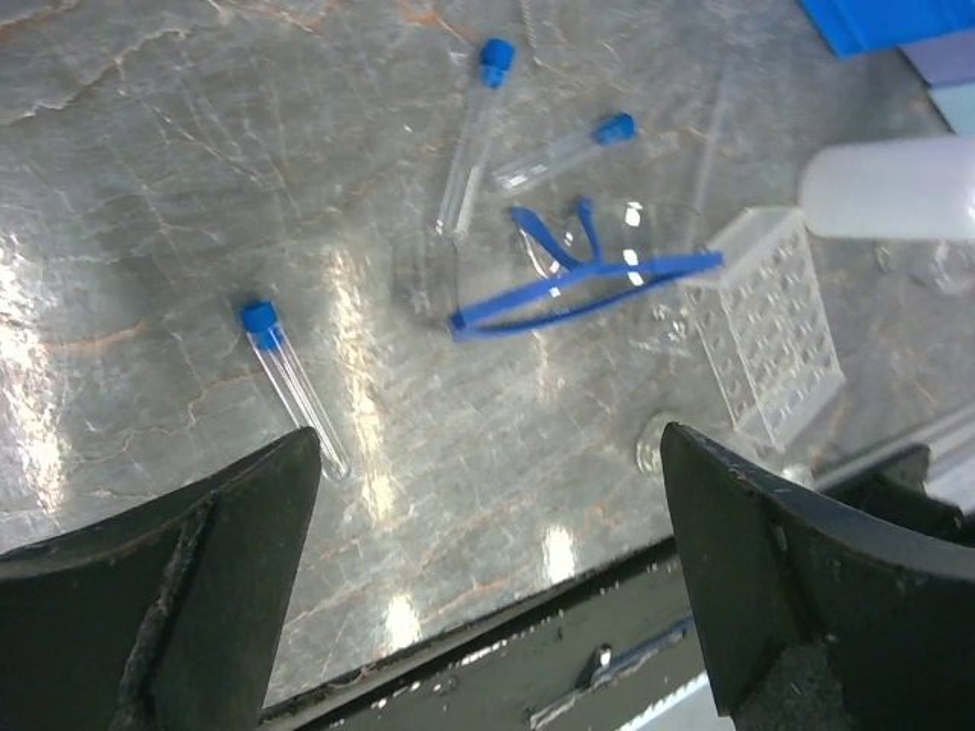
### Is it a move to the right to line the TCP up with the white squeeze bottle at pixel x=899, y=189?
Yes.

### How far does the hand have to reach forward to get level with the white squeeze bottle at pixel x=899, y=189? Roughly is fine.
Roughly 8 in.

